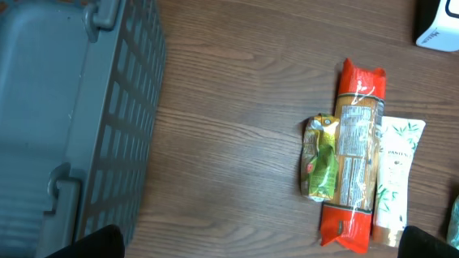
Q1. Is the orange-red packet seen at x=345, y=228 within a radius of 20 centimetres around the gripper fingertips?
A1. no

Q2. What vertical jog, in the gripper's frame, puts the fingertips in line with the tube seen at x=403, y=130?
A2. down 9.7 centimetres

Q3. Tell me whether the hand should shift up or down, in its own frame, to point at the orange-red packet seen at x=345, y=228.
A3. down

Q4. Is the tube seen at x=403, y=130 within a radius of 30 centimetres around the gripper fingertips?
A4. no

